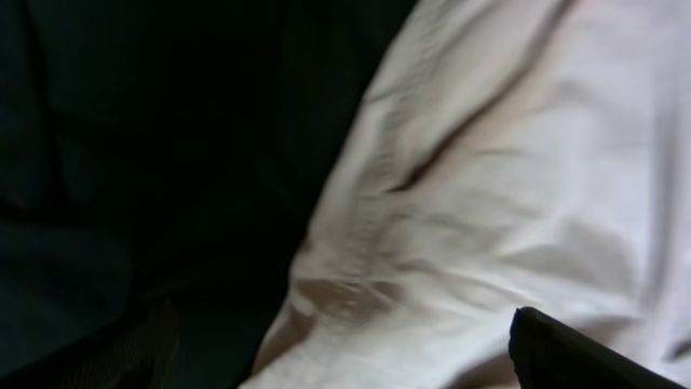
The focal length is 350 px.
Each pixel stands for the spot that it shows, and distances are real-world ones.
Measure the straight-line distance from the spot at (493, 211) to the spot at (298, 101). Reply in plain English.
About 0.127 m, straight-line.

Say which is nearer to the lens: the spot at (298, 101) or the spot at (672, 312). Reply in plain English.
The spot at (298, 101) sits closer.

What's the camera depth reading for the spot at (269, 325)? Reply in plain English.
Approximately 0.214 m.

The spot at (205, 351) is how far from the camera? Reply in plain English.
About 0.205 m from the camera.

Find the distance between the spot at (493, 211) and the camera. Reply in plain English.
It's roughly 0.204 m from the lens.

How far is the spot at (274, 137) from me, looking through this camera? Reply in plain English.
Somewhere near 0.181 m.

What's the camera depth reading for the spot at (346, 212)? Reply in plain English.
That's 0.201 m.

